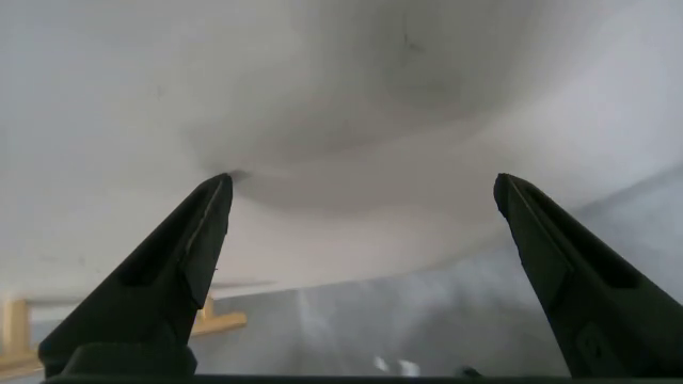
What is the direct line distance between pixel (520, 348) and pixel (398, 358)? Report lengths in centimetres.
About 26.4cm.
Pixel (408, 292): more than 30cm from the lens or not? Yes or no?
Yes
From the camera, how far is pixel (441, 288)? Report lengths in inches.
It's 29.3in away.
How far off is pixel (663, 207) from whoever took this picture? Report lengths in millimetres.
The camera is 535mm from pixel (663, 207).
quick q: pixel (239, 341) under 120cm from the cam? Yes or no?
Yes
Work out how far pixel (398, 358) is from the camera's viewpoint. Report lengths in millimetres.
The depth is 784mm.
